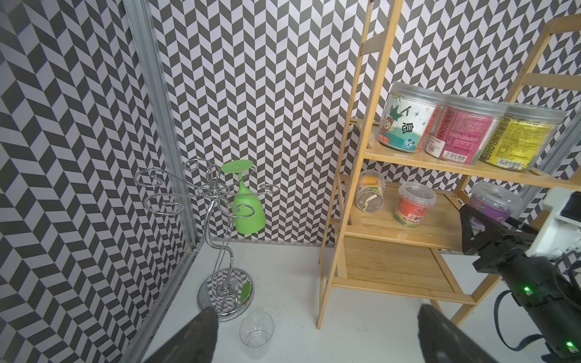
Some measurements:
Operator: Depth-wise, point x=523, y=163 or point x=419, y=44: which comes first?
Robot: Pretty sure it's point x=523, y=163.
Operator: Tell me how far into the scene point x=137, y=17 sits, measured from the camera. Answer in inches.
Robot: Somewhere near 16.8 in.
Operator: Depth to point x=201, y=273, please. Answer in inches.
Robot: 24.3 in from the camera.
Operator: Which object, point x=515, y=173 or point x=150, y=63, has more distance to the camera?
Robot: My answer is point x=150, y=63.
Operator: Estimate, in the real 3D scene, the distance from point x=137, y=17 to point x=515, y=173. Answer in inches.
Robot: About 29.8 in, straight-line.
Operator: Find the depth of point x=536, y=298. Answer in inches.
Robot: It's about 9.8 in away.
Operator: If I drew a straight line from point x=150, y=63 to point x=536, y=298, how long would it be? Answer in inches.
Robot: Straight line: 31.0 in.
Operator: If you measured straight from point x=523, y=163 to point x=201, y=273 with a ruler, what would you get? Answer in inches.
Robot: About 30.4 in, straight-line.
